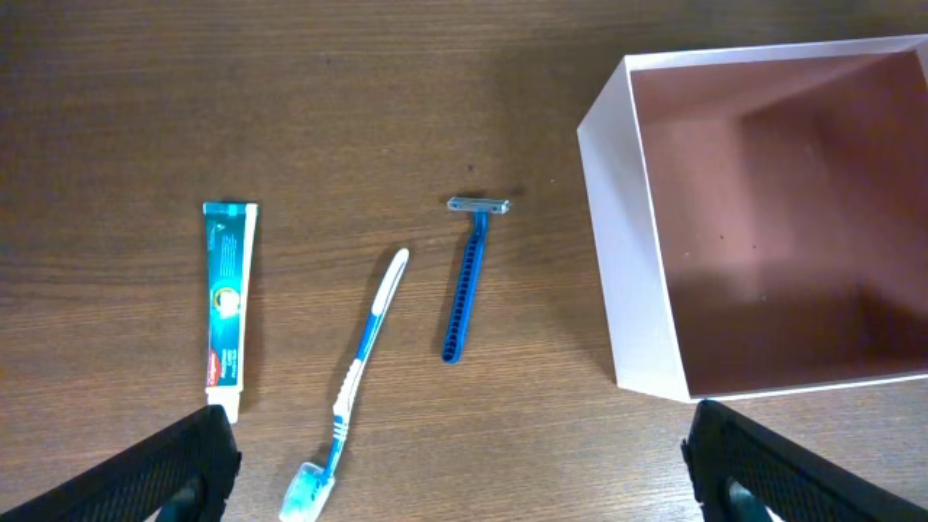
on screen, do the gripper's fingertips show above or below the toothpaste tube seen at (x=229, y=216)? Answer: In the image, the gripper's fingertips are below the toothpaste tube seen at (x=229, y=216).
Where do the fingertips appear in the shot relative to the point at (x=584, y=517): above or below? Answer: In the shot, the fingertips are above the point at (x=584, y=517).
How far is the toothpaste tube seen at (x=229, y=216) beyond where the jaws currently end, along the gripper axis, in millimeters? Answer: About 228 millimeters, forward only.
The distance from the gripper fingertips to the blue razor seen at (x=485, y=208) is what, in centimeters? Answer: Close to 24.1 centimeters.
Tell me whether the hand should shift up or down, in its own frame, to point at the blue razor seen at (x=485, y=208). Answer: The gripper should go down.
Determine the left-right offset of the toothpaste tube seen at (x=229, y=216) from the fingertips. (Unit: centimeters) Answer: Probably 16.0 centimeters left.
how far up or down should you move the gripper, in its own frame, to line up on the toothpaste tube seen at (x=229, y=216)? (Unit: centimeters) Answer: It's 4.0 centimeters down in the gripper's frame.
